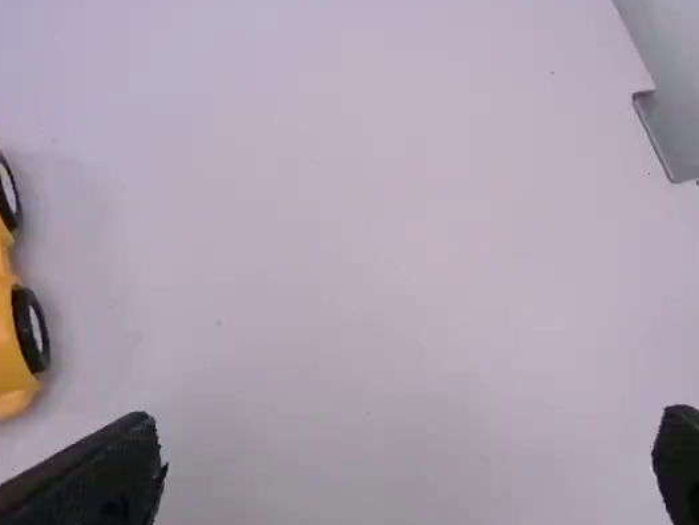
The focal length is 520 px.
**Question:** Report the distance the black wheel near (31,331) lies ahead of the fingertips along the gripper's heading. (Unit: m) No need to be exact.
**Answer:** ~0.06 m

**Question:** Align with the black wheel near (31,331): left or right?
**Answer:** left

